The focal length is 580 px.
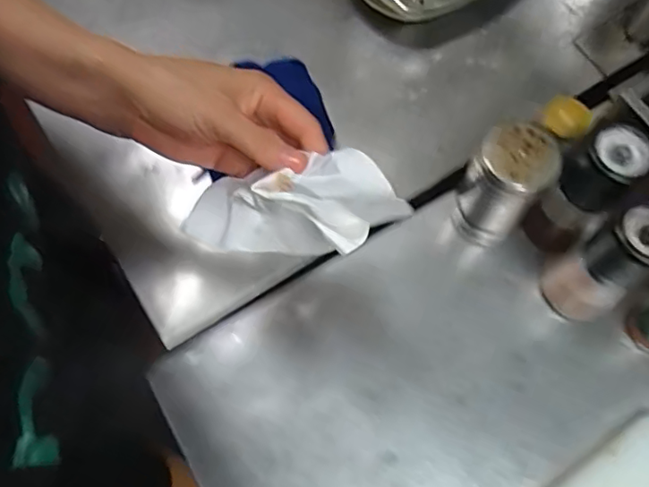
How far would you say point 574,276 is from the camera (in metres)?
0.473

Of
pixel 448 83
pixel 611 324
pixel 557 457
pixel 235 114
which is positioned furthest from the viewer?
pixel 448 83

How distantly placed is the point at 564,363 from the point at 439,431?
12.7 centimetres

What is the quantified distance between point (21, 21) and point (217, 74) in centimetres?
11.8

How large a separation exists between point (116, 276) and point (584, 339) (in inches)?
15.93

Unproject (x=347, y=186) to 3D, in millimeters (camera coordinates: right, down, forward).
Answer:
(12, -30, 307)

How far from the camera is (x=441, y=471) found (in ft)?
1.495

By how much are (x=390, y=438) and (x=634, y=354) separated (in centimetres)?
22.4

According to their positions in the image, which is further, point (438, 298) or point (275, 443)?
point (438, 298)

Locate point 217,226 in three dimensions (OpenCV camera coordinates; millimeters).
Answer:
(-67, -11, 365)

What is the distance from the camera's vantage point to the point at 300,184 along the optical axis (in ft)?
1.021

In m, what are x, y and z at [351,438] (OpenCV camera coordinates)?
(0.022, 0.157, 0.468)

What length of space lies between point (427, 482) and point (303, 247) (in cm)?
22.5

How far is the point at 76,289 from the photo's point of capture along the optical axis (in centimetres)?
47.1

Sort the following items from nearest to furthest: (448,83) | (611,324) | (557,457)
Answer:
(557,457) → (611,324) → (448,83)

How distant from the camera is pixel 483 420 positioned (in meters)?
0.472

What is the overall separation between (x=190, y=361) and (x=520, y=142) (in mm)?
317

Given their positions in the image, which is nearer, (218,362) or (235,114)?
(235,114)

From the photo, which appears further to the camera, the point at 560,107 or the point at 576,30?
the point at 576,30

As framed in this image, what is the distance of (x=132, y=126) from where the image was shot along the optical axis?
0.344 metres

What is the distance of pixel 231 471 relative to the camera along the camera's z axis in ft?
1.503

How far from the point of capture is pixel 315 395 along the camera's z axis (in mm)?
481

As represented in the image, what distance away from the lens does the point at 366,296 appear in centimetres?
50.8
